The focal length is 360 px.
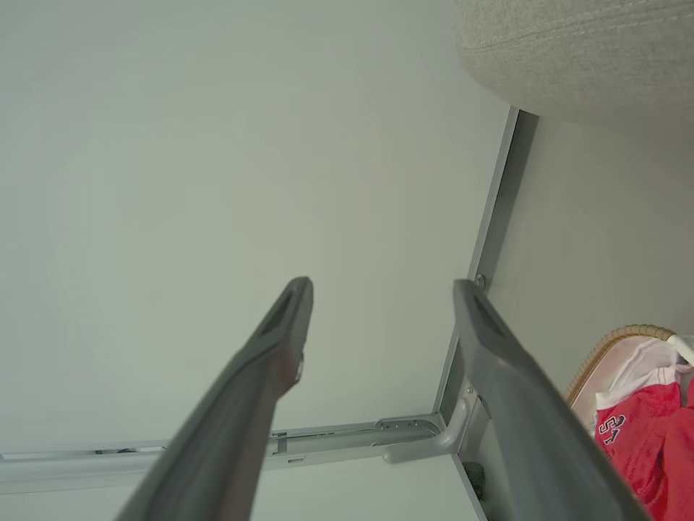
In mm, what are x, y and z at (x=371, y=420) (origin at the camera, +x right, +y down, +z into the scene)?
(68, 427, 945)

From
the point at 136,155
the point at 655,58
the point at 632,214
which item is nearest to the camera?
the point at 655,58

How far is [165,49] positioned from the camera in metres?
0.542

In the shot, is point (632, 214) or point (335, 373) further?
point (335, 373)

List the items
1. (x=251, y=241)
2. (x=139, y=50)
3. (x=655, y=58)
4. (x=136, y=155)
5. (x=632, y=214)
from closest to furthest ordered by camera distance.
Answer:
1. (x=655, y=58)
2. (x=632, y=214)
3. (x=139, y=50)
4. (x=136, y=155)
5. (x=251, y=241)

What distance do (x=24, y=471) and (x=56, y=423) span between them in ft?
0.331

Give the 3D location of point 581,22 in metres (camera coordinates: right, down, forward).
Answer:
(0.126, -0.128, 0.176)

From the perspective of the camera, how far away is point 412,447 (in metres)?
0.824

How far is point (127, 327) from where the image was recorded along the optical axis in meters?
0.724

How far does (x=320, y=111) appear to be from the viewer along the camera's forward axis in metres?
0.606

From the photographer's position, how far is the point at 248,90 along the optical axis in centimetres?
58.0

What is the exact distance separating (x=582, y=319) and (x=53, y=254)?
0.921 meters

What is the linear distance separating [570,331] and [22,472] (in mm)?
1118

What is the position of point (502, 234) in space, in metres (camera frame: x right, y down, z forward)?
(0.360, -0.059, 0.794)

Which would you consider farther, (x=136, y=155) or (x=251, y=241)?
(x=251, y=241)

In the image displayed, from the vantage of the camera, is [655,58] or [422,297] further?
[422,297]

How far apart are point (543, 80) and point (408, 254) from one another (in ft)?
1.685

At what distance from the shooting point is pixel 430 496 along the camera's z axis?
0.744m

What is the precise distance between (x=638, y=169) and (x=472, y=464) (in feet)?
2.507

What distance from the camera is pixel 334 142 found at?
0.630m

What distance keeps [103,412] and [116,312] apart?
0.897 ft

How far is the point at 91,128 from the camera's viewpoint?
0.571 meters

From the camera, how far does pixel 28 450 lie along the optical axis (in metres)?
0.813
